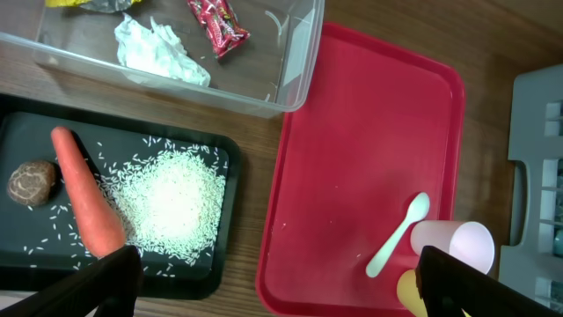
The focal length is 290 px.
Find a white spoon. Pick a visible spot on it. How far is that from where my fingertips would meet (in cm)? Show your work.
Where the fingertips would meet: at (279, 260), depth: about 9.5 cm
White spoon: at (419, 206), depth: about 43.7 cm
Ahead = object depth - fingertip depth = 43.7 - 9.5 = 34.2 cm
Right of the fingertips: about 21.2 cm
Down from the fingertips: about 3.9 cm
Straight-line distance = sqrt(ahead^2 + right^2 + down^2) = sqrt(34.2^2 + 21.2^2 + 3.9^2) = 40.4 cm
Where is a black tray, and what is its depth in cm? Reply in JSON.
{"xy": [30, 117], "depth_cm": 31.2}
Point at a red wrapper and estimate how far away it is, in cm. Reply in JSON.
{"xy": [214, 13], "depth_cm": 35.0}
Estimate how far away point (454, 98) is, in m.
0.477
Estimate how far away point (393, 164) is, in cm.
44.0
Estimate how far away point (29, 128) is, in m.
0.311
